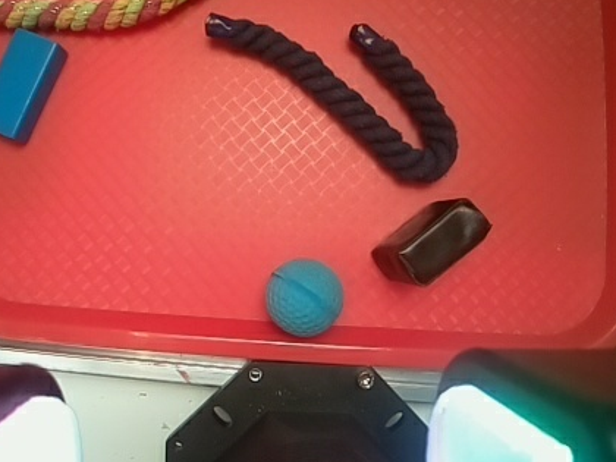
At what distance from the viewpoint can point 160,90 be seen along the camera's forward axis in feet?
0.914

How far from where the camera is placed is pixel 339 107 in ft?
0.923

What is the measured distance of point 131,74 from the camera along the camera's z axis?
0.277m

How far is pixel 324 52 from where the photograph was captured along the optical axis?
0.290m

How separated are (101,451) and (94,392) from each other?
35 mm

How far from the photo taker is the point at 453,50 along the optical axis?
0.299 m

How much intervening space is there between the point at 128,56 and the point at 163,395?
203 mm

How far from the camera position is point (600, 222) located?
30.4 cm

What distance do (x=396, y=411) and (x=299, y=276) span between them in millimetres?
89

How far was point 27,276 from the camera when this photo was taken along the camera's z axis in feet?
0.867

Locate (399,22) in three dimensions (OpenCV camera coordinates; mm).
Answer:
(56, -126, 297)

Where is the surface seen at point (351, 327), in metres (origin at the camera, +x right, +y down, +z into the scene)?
(0.025, 0.055, 0.279)

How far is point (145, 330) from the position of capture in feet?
0.849

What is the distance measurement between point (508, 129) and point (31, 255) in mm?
293

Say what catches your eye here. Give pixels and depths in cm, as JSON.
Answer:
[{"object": "box", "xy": [431, 239], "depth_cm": 25.0}]
